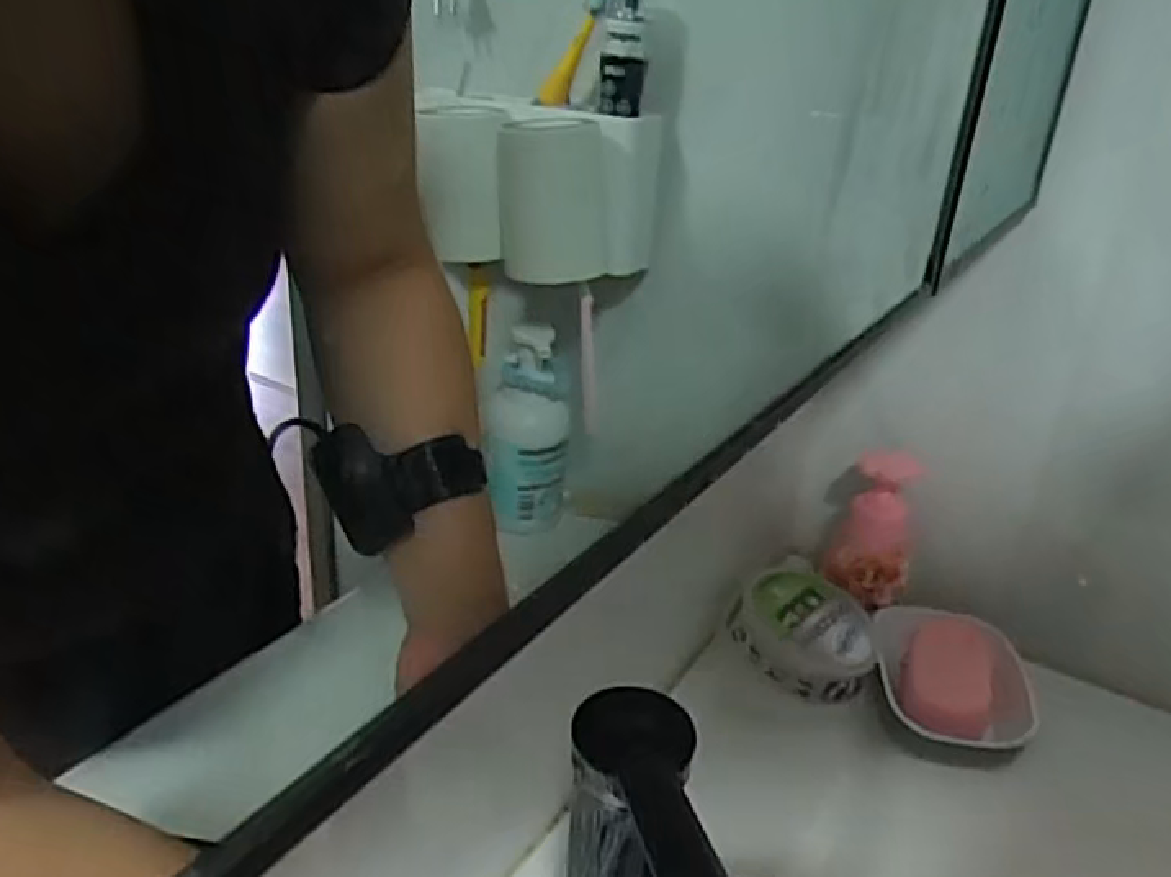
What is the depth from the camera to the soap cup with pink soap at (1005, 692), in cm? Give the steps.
Edge pixels: (880, 680), (1030, 680)
True span parallel to the image plane ≈ 10.0 cm
Span in the image = 1030 − 880 = 150 px
Focal length ≈ 920 px
Distance from the camera = focal length × true span / span in the image = 920 × 10.0 / 150 = 61.3 cm
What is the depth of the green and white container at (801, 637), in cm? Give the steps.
Edge pixels: (744, 585), (864, 684)
True span parallel to the image plane ≈ 10.5 cm
Span in the image = √((864 − 744)² + (684 − 585)²) = 156 px
Distance from the camera = focal length × true span / span in the image = 920 × 10.5 / 156 = 61.9 cm
